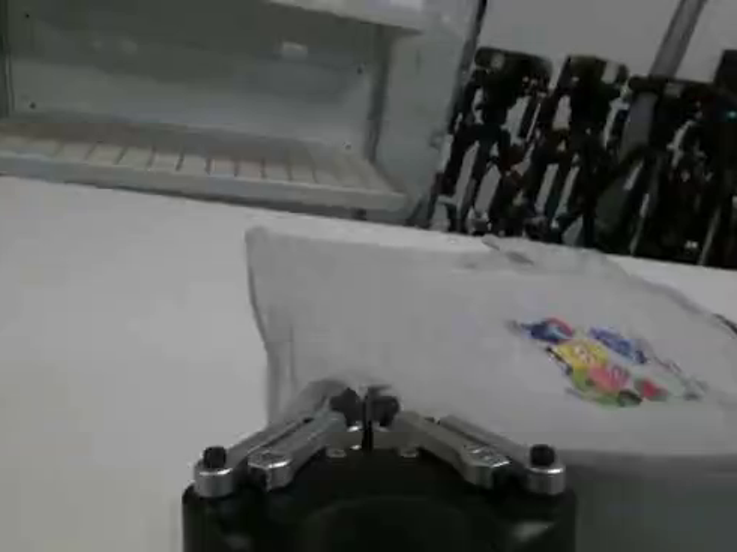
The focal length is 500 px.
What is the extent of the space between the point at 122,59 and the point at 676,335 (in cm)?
125.9

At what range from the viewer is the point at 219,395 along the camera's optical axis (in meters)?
0.334

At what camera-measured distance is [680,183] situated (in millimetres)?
1482

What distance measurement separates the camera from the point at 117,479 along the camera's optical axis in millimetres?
257

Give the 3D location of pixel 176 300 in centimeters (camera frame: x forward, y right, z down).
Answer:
(42.9, -17.1, 2.2)

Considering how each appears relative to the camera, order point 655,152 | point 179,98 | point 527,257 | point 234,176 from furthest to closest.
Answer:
point 655,152 → point 179,98 → point 234,176 → point 527,257

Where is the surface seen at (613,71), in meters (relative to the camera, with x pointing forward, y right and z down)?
(1.299, 0.616, -0.518)

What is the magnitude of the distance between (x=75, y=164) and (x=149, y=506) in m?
0.852

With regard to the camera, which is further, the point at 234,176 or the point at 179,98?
the point at 179,98

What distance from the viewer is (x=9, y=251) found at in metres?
0.443

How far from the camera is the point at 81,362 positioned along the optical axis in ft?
1.088

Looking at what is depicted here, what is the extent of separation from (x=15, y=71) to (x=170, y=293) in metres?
1.063

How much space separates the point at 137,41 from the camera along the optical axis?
115.8 cm

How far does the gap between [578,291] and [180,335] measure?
0.474 metres

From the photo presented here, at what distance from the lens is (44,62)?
44.09 inches

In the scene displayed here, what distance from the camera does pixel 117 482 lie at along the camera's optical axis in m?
0.255

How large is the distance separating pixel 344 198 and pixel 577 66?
0.671 metres

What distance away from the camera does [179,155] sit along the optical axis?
1.051 meters

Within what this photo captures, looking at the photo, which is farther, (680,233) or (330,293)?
(680,233)

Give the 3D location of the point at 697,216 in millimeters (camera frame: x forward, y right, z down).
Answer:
(1529, 967, -174)

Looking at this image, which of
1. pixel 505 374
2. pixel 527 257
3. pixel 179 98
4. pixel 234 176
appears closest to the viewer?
pixel 505 374

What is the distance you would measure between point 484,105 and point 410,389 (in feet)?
3.381

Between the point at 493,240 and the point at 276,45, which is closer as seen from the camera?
the point at 493,240
